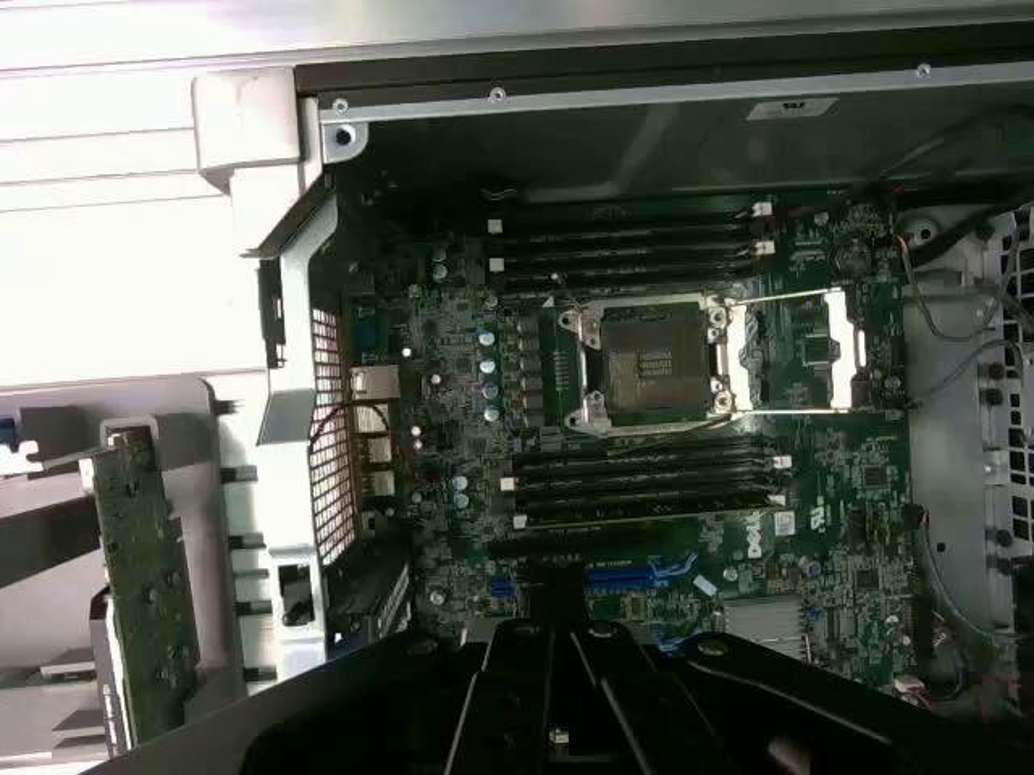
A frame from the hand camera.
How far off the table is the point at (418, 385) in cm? approximately 1.7 cm
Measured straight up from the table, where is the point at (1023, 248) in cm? approximately 2.6 cm
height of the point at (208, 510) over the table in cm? approximately 0.0 cm
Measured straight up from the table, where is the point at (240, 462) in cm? approximately 0.0 cm
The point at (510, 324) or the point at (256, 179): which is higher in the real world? the point at (256, 179)
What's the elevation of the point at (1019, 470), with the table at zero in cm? approximately 1.5 cm
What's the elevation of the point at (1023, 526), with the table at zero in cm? approximately 1.7 cm
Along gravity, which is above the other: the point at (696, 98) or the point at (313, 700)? the point at (313, 700)
